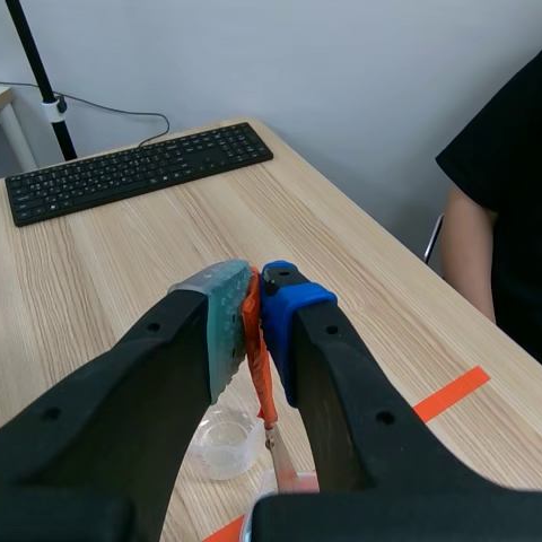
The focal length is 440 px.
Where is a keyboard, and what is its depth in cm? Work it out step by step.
Position in the image: (72, 186)
Endpoints: (10, 203), (261, 140)
Size in the image = sqrt((261 - 10)**2 + (203 - 140)**2) = 259 px
Real size ~ 41.8 cm
Distance from the camera = focal length * real size / size in the image = 440 * 41.8 / 259 = 71.0 cm
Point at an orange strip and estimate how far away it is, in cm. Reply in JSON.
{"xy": [474, 378], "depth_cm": 49.1}
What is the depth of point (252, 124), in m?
0.875
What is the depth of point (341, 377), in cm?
7.5
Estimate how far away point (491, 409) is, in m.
0.465
